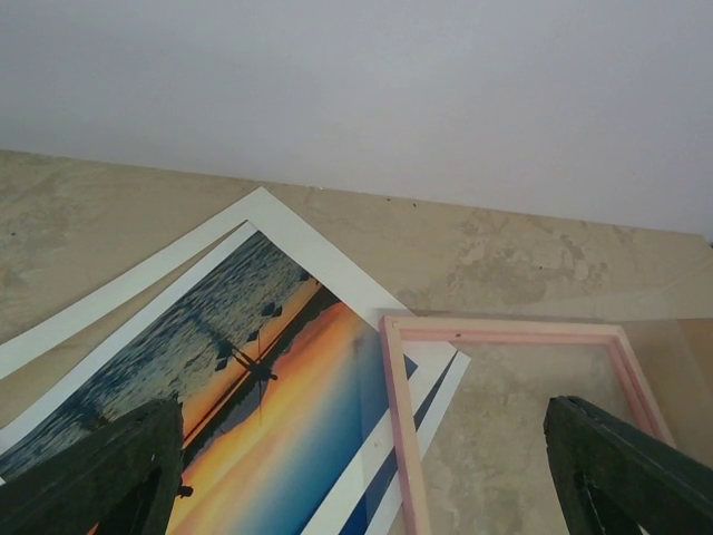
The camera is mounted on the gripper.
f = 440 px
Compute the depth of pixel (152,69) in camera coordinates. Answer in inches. 15.9 in
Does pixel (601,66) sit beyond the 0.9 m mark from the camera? no
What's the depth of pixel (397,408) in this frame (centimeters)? 41.3 cm
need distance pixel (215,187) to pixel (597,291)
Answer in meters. 0.537 m
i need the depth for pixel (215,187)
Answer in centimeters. 51.4 cm
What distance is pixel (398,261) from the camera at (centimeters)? 53.7 cm
